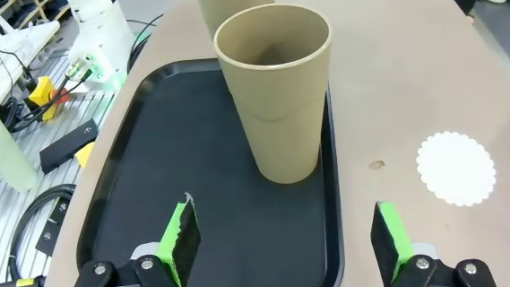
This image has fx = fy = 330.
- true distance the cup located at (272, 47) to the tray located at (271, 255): 18 centimetres.
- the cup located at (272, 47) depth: 28 centimetres.
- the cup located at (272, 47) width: 7 centimetres.
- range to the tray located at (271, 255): 27 centimetres.
